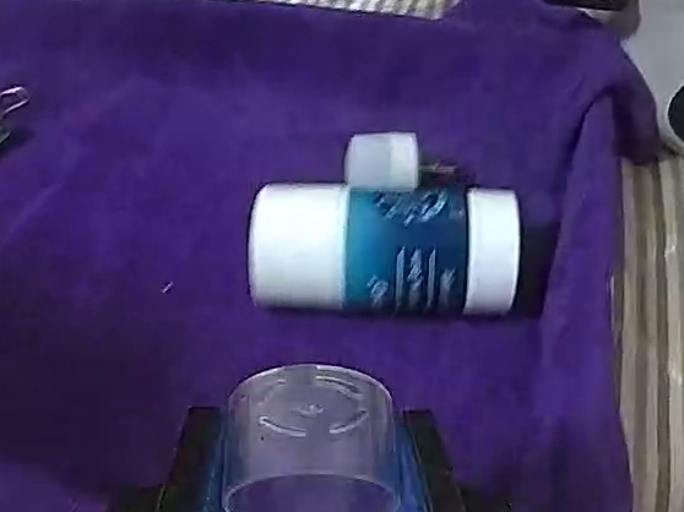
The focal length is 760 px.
The width of the white cap seen at <298, 221> is 2.7 cm.
The camera sees the purple towel seen at <20, 332> at a depth of 23.4 cm.
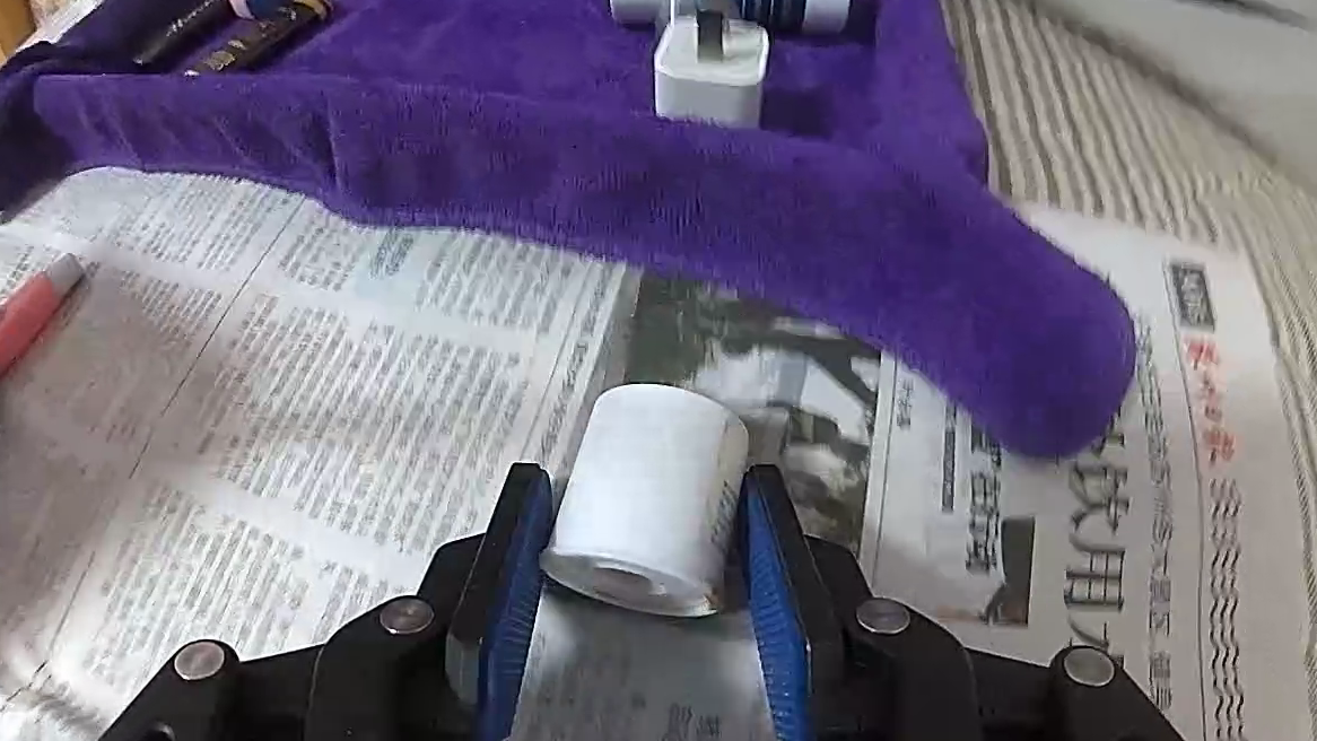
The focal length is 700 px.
The width of the white paper roll is 2.7 cm.
The camera sees the white paper roll at a depth of 9.9 cm.
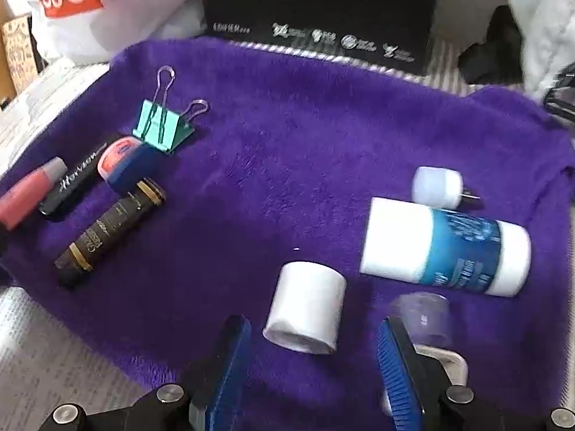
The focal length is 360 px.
The camera sees the purple towel seen at <276, 178> at a depth of 20.6 cm.
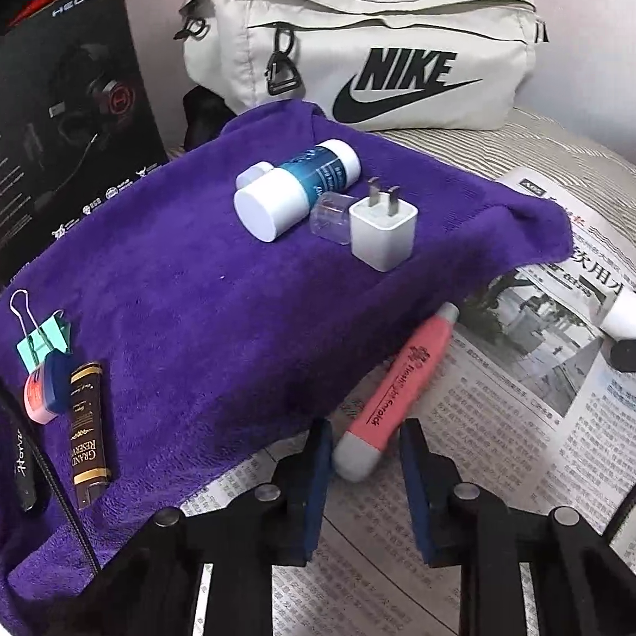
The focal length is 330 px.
The camera sees the towel at a depth of 14.7 cm.
